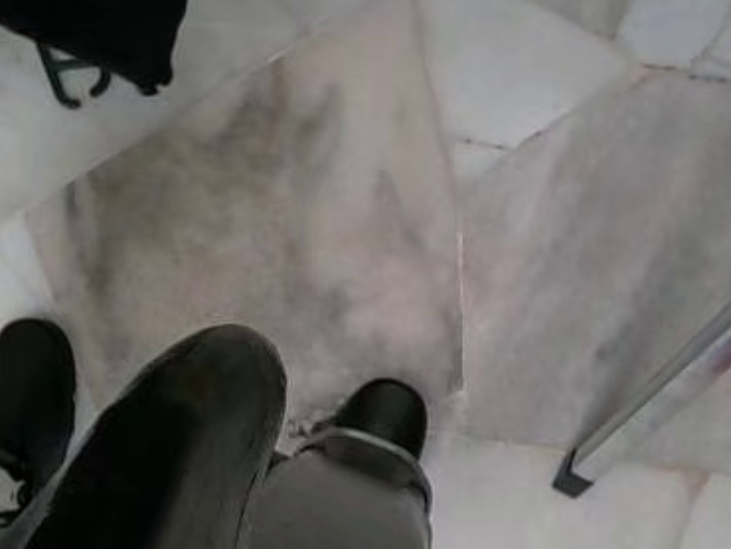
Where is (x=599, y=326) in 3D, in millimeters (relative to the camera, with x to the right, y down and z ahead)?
(174, 39, 583)

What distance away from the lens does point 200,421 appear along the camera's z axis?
0.074 meters

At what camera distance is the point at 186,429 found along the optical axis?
72 millimetres

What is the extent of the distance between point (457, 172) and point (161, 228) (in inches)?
8.89

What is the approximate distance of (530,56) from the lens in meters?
0.593

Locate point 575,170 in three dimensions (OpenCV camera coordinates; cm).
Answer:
(15.6, -7.6, 58.8)

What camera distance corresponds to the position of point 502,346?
1.928ft

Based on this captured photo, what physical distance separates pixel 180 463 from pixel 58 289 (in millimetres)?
583

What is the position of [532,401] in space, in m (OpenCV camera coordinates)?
(0.125, 0.095, 0.585)

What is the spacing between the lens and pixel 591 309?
58.4cm

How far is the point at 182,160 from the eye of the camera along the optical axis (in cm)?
60.5

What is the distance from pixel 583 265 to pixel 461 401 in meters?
0.136

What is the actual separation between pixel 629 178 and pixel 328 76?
0.773 ft

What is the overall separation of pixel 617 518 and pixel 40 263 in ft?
1.560

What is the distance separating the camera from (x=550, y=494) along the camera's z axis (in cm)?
58.3

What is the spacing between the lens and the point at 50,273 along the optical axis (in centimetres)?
60.9

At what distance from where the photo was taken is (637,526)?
1.894ft

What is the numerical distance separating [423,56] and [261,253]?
0.190m
